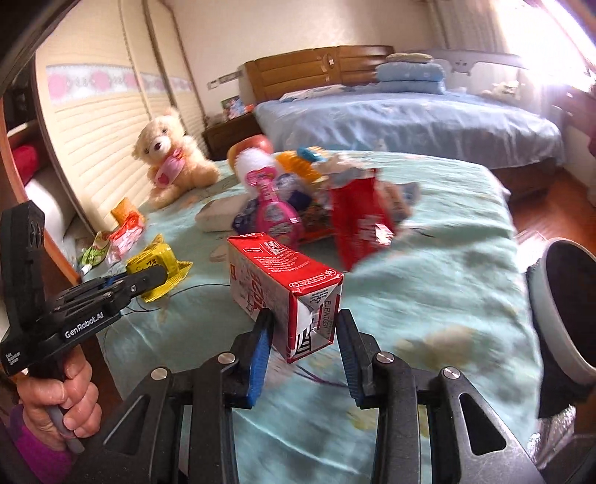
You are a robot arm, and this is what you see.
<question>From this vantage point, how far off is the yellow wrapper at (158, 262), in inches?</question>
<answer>6.8</answer>
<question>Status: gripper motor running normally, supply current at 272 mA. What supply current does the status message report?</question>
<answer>272 mA</answer>
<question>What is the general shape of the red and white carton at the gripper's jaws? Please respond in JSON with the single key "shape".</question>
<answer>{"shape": "rectangular box"}</answer>
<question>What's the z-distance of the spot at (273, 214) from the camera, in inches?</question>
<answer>9.1</answer>
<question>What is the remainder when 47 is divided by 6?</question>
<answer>The remainder is 5.</answer>
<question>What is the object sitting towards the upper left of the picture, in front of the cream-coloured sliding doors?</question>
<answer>It is a light-coloured teddy bear.</answer>
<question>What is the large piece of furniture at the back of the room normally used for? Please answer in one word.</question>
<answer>Sleeping</answer>
